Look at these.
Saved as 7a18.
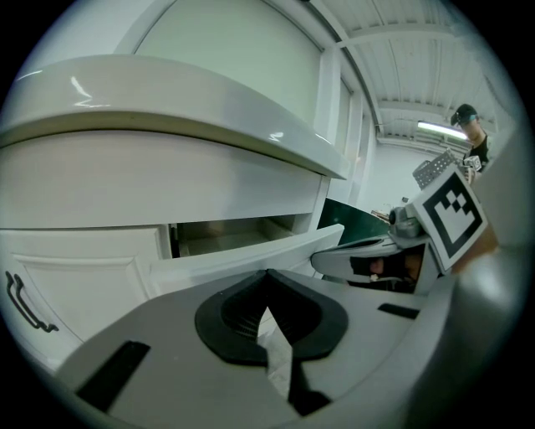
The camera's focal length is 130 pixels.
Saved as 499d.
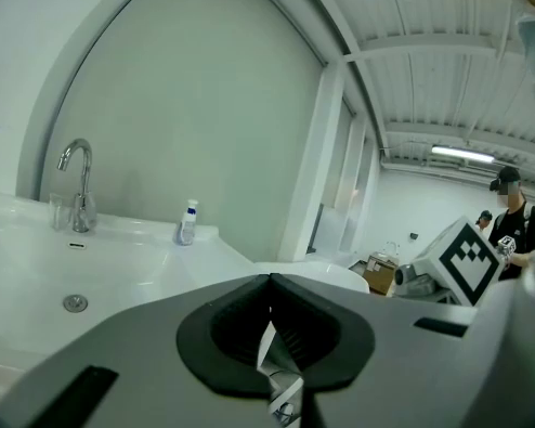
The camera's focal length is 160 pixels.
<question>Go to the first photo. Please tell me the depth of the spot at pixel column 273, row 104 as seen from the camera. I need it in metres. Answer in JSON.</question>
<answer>{"value_m": 0.099}</answer>
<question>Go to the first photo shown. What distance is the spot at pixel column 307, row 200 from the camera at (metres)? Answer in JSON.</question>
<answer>{"value_m": 0.252}</answer>
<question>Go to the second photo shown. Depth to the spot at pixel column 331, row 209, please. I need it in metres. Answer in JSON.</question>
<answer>{"value_m": 2.064}</answer>
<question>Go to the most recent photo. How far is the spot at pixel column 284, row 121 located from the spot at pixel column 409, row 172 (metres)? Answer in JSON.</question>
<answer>{"value_m": 3.539}</answer>
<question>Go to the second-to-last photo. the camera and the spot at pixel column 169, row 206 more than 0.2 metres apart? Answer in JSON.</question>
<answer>{"value": false}</answer>
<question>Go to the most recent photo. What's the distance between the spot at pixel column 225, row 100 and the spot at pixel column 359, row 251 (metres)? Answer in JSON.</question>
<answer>{"value_m": 3.856}</answer>
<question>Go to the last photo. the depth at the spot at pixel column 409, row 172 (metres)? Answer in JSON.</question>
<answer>{"value_m": 2.864}</answer>
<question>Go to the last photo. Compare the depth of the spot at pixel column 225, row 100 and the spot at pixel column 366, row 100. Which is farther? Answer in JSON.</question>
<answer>{"value": "spot at pixel column 366, row 100"}</answer>
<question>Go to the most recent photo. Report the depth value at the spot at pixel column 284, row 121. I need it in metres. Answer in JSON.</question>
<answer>{"value_m": 1.059}</answer>
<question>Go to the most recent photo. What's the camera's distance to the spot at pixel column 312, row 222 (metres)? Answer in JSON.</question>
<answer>{"value_m": 1.393}</answer>
